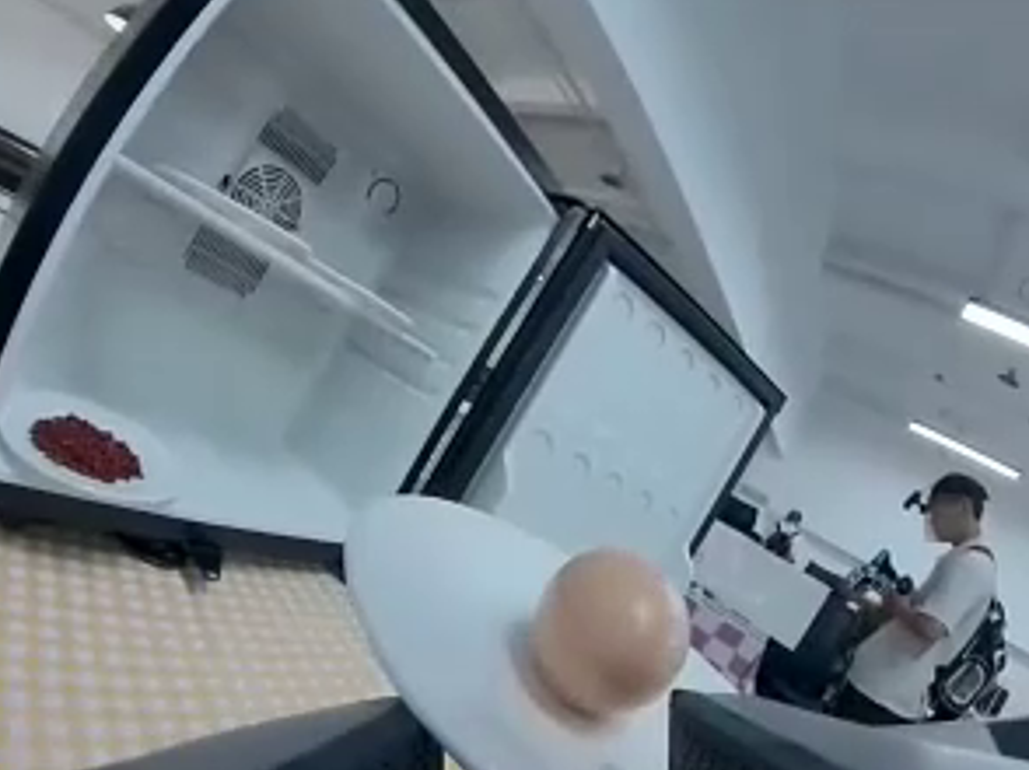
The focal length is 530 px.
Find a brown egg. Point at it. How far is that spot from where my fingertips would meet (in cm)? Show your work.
Where the fingertips would meet: at (584, 673), depth ≈ 11.0 cm
Brown egg: at (607, 635), depth ≈ 11.1 cm
Ahead = object depth - fingertip depth = 11.1 - 11.0 = 0.1 cm
Right of the fingertips ≈ 0.5 cm
Down from the fingertips ≈ -0.9 cm
Distance = √(ahead² + right² + down²) = √(0.1² + 0.5² + (-0.9)²) = 1.0 cm
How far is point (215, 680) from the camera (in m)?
0.306
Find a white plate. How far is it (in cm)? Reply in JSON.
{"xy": [148, 449], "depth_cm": 38.5}
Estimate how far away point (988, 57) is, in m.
1.812
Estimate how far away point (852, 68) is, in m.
2.397
